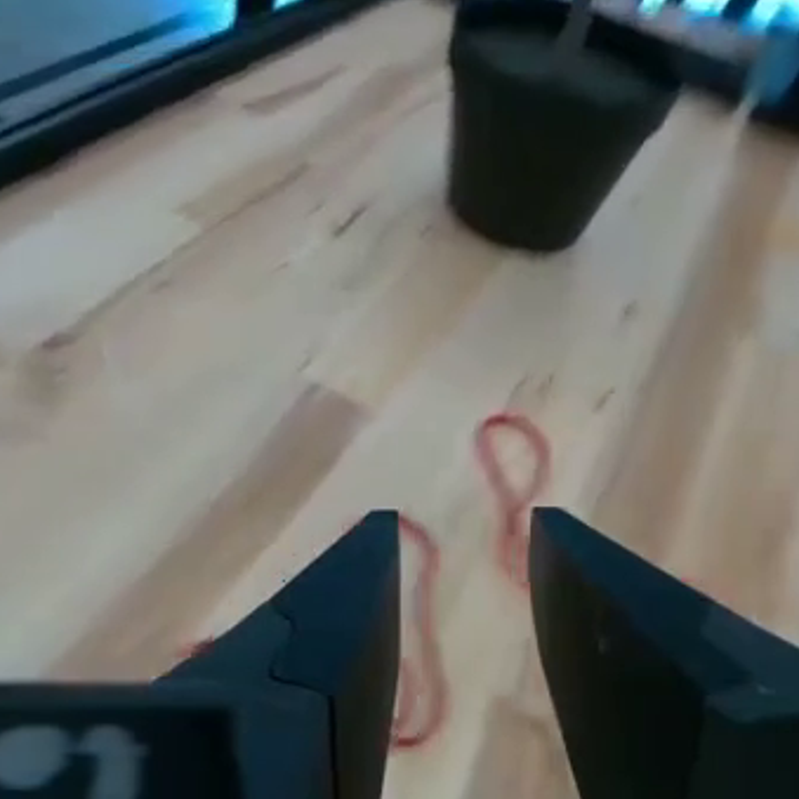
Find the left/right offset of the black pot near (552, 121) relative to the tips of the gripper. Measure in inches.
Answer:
2.3 right
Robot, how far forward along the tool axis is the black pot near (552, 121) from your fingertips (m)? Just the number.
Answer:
0.281
